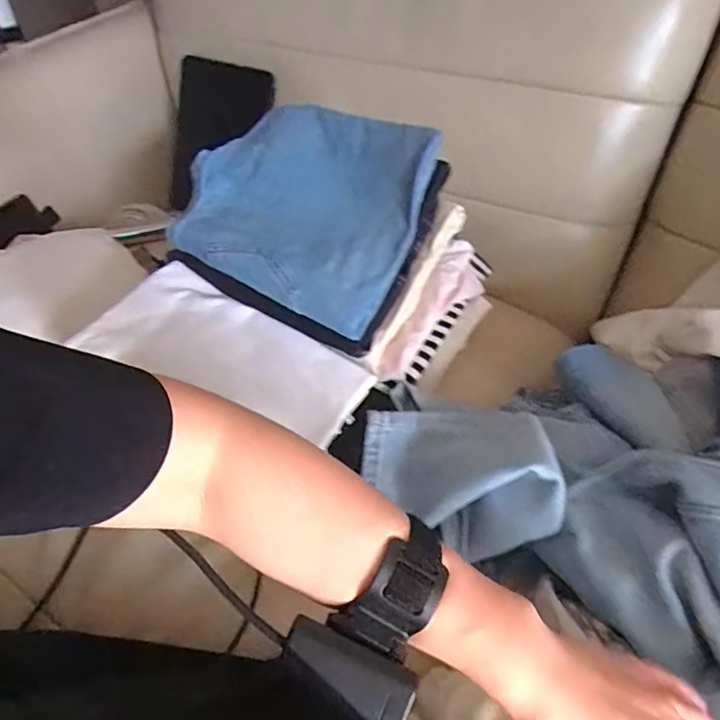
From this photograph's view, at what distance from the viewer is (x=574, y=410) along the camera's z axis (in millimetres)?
534

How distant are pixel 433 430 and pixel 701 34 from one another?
0.578m

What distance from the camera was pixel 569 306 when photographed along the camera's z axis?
2.667 feet

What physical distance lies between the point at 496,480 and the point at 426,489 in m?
0.061

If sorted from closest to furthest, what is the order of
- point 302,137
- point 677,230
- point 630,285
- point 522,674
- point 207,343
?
point 522,674
point 207,343
point 302,137
point 677,230
point 630,285

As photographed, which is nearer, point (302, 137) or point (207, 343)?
point (207, 343)

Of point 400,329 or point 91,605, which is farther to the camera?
point 400,329

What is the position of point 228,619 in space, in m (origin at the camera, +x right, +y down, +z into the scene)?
(-0.116, 0.229, 0.474)

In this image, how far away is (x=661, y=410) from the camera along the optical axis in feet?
1.788

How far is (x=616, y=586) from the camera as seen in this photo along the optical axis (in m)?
0.394

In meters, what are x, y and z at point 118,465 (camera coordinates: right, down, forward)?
(-0.109, 0.048, 0.244)

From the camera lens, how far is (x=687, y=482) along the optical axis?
391 millimetres

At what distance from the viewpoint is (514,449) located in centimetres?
45.7

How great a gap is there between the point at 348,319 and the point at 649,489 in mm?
281

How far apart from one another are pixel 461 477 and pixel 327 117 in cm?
41.9

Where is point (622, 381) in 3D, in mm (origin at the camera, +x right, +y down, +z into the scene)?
(275, 22, 565)

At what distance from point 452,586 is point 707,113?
0.631 m

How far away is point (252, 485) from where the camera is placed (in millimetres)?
272

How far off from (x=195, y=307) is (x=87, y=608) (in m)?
0.290

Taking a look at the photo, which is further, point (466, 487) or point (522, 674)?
point (466, 487)

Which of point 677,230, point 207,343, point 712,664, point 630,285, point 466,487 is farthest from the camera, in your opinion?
point 630,285

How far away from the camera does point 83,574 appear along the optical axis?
479 mm

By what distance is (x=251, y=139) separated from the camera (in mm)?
607
